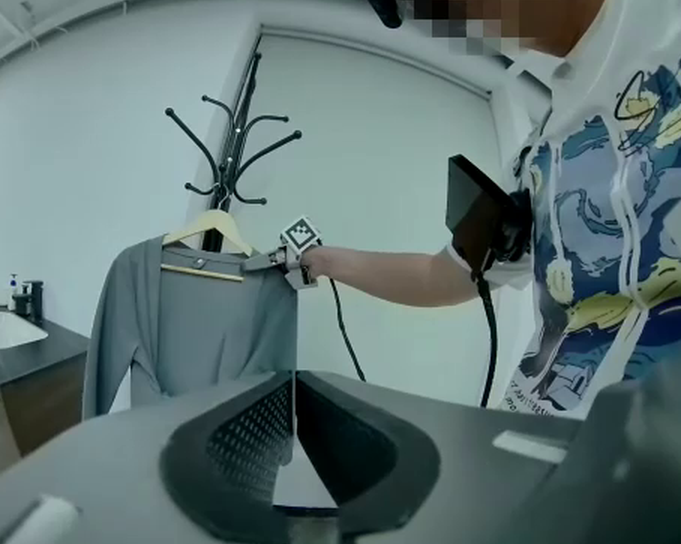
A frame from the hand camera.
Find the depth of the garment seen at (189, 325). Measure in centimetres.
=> 43.2cm.
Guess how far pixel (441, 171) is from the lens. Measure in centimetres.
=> 111.6cm.
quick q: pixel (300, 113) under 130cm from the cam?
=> Yes.
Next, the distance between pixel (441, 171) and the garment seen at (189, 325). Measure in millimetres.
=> 1285mm.
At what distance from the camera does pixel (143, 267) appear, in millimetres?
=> 386mm.
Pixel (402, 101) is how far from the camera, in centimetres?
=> 107.6cm.
